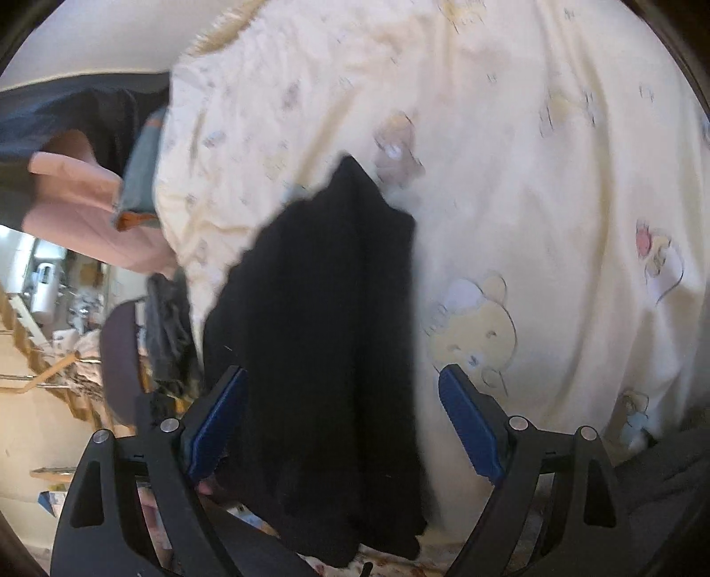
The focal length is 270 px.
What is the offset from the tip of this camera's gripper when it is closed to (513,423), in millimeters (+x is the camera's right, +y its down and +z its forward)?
(60, 10, -51)

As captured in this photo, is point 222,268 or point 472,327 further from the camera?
point 222,268

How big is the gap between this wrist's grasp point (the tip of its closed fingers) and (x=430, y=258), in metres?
0.084

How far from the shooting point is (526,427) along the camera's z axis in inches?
2.95

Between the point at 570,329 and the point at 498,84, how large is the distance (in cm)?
15.0

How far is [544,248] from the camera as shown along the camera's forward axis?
111mm

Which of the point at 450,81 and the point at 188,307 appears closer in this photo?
the point at 450,81

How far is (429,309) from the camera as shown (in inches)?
6.21

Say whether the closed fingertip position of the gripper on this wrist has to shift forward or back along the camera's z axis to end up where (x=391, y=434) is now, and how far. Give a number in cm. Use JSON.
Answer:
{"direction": "forward", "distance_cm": 2.3}

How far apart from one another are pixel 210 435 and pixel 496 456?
0.304 ft

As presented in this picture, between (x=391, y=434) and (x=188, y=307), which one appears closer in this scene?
(x=391, y=434)

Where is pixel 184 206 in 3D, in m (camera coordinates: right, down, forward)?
(-0.350, -0.195, 0.502)

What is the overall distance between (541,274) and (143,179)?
2.676 feet

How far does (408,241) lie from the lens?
6.55 inches

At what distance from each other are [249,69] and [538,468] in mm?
691

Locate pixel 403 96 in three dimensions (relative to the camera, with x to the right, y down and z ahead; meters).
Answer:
(0.045, -0.155, 0.169)

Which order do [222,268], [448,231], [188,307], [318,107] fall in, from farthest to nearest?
[188,307], [222,268], [318,107], [448,231]

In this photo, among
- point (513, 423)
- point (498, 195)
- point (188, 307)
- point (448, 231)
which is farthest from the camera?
point (188, 307)

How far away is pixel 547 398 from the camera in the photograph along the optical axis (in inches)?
4.07

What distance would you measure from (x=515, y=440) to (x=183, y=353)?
57.4cm

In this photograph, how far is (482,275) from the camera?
0.137 m

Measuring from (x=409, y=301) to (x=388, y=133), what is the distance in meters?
0.129

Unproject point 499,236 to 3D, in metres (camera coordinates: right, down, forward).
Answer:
(0.084, -0.032, 0.129)

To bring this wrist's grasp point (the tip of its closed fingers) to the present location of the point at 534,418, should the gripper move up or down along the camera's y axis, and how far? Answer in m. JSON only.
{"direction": "down", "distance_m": 0.028}

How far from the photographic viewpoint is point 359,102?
0.202 m

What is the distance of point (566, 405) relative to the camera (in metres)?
0.094

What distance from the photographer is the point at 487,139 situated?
12.7 centimetres
